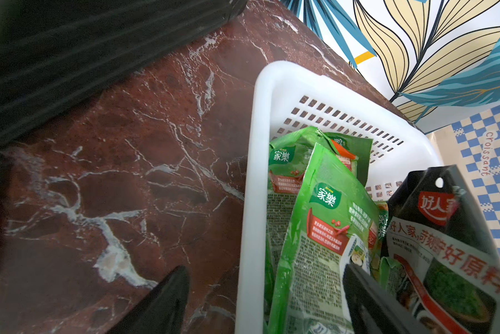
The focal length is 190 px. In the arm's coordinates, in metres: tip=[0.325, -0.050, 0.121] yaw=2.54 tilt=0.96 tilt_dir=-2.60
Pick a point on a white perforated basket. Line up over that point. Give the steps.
White perforated basket: pixel (299, 99)
Where the gripper would land: (265, 272)
Offset right in the image ≈ 0.043 m
Offset up in the image ≈ 0.128 m
Image right, in the arm's axes = (cos(yaw), sin(yaw)) = (cos(2.54), sin(2.54)) = (-0.824, 0.566)
Image up, in the arm's axes = (-sin(yaw), cos(yaw)) = (-0.566, -0.824)
Move = offset right · image right + offset up · image up = 0.043 · (-0.824, 0.566) + 0.128 · (-0.566, -0.824) = (-0.108, -0.081) m
Goal = tip + move = (0.325, -0.050) + (-0.108, -0.081) = (0.217, -0.131) m
Distance to move = √((-0.108)² + (-0.081)²) = 0.135 m
Lined up already (within 0.02 m)? 0.135 ≥ 0.02, so no
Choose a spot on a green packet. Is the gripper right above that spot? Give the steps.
Green packet: pixel (334, 217)
Where the gripper would land: (265, 272)
Offset right in the image ≈ 0.074 m
Offset up in the image ≈ 0.032 m
Image right, in the arm's axes = (cos(yaw), sin(yaw)) = (cos(2.54), sin(2.54)) = (-0.824, 0.566)
Image up, in the arm's axes = (-sin(yaw), cos(yaw)) = (-0.566, -0.824)
Move = offset right · image right + offset up · image up = 0.074 · (-0.824, 0.566) + 0.032 · (-0.566, -0.824) = (-0.079, 0.016) m
Goal = tip + move = (0.325, -0.050) + (-0.079, 0.016) = (0.246, -0.034) m
Distance to move = √((-0.079)² + 0.016²) = 0.081 m
Lined up (within 0.02 m)? 0.081 ≥ 0.02, so no
